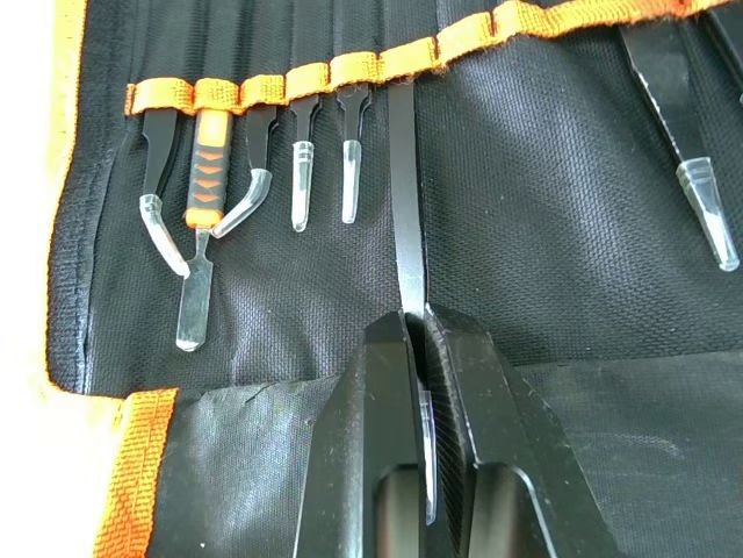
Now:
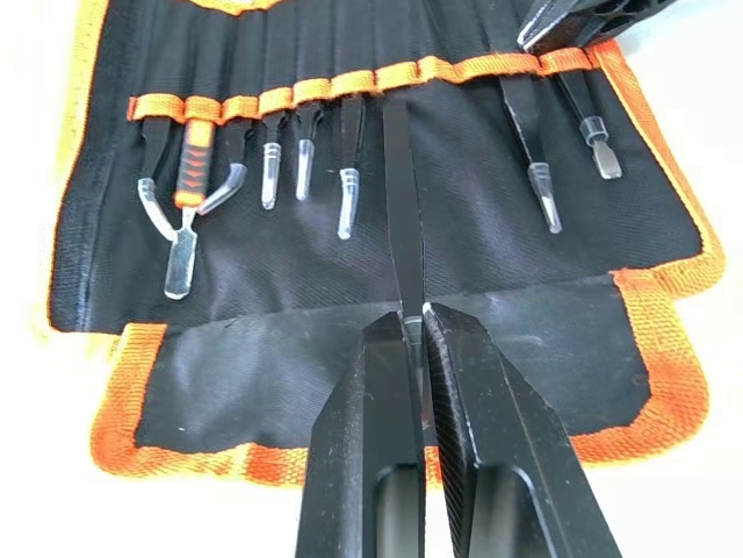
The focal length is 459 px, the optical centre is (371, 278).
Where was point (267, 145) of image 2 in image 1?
[297, 145]
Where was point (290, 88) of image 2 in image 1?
[326, 65]
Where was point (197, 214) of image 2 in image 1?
[213, 237]
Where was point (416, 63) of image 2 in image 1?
[490, 14]
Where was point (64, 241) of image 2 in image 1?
[58, 277]
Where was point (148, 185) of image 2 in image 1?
[151, 203]
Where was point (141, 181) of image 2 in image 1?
[143, 199]
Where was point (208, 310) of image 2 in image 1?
[228, 367]
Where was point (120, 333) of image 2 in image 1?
[125, 398]
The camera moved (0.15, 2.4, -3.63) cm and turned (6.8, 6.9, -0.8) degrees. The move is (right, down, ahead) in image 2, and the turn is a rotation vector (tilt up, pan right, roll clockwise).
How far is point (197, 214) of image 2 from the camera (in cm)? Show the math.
In image 1: (213, 237)
Lens distortion: small
Corrected for the turn = (213, 237) rotated by (-6.8, -6.9, 0.8) degrees = (149, 288)
Parallax in y = 288 - 214 = 74 px
Pixels from centre = 288 - 278 = 10 px
Depth = (focal length × move down - pixels from centre × move ahead) / parallax = (459 × 2.4 - 10 × (-3.63)) / 74 = (1101.6 - (-36.3)) / 74 = 1137.9 / 74 = 15.4 cm
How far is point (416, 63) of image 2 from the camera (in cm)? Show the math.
In image 1: (490, 14)
Lens distortion: small
Corrected for the turn = (490, 14) rotated by (-6.8, -6.9, 0.8) degrees = (430, 88)
Parallax in y = 88 - 63 = 25 px
Pixels from centre = 88 - 278 = -190 px
Depth = (focal length × move down - pixels from centre × move ahead) / parallax = (459 × 2.4 - (-190) × (-3.63)) / 25 = (1101.6 - 689.7) / 25 = 411.9 / 25 = 16.5 cm
